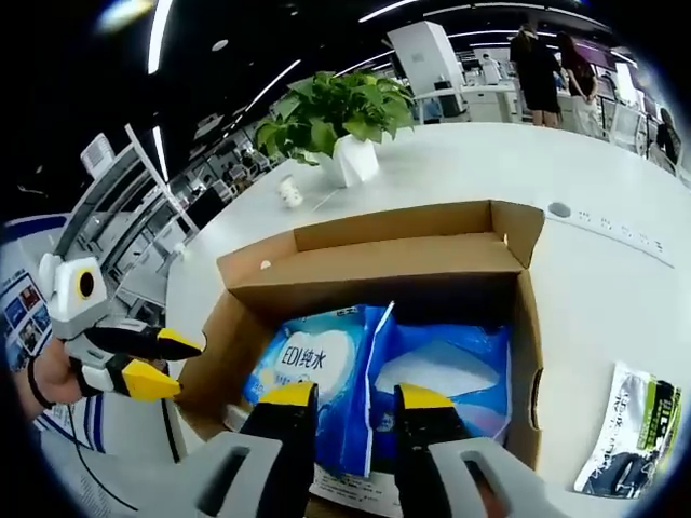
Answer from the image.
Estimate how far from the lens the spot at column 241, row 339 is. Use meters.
The spot at column 241, row 339 is at a depth of 0.246 meters.
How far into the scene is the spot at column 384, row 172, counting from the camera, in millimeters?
The camera is separated from the spot at column 384, row 172 by 528 millimeters.
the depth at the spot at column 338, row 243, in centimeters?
The depth of the spot at column 338, row 243 is 33.0 centimeters.
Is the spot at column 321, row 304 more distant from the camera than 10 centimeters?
Yep.
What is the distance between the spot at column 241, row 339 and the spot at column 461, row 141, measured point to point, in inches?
The real-world distance between the spot at column 241, row 339 and the spot at column 461, row 141 is approximately 27.5 inches.
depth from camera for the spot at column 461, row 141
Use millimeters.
From the viewpoint of this photo, the spot at column 461, row 141 is 519 millimeters away.
